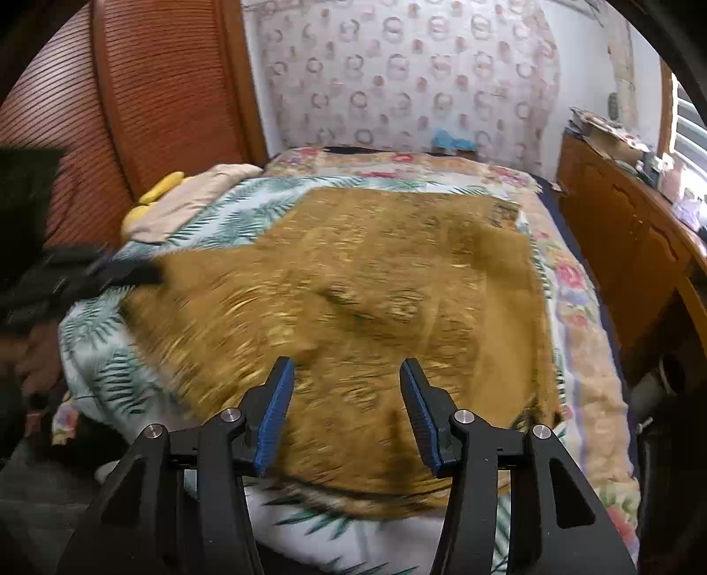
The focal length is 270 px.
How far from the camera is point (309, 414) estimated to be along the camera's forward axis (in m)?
0.142

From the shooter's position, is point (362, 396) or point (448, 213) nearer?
point (362, 396)

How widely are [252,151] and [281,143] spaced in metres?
1.015

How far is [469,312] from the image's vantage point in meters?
0.174

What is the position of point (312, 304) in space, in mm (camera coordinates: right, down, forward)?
(-23, 8, 185)

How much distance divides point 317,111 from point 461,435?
95.44 inches

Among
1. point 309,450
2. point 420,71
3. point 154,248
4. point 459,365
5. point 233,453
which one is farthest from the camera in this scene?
point 420,71

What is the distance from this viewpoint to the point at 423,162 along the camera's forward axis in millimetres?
1256

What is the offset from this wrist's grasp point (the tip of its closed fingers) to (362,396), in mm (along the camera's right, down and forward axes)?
(8, 22, 18)

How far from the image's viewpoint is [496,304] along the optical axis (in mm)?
182

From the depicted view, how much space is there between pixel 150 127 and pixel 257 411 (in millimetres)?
1208

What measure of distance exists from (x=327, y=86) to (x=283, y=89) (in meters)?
0.406

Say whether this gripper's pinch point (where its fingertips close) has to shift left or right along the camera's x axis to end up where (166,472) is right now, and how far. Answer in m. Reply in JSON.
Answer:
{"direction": "left", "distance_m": 0.049}

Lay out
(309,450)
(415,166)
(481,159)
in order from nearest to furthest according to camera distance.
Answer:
1. (309,450)
2. (415,166)
3. (481,159)

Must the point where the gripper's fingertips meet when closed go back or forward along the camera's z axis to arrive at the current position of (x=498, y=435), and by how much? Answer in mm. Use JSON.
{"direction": "back", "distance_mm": 63}

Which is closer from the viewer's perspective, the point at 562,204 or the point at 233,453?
the point at 233,453

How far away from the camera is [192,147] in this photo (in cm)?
96.7

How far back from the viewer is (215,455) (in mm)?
56

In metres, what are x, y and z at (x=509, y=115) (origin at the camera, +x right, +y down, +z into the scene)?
(1.201, -1.310, 1.409)

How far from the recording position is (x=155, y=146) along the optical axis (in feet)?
2.548

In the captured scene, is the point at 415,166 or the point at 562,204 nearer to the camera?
the point at 415,166

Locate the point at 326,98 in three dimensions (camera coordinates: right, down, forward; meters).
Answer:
(-0.159, -1.582, 1.795)

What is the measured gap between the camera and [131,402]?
17.6 centimetres

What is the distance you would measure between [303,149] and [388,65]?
1.013m

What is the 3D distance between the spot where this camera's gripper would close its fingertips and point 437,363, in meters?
0.060

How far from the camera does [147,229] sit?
0.408 m

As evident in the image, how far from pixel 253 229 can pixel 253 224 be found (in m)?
0.017
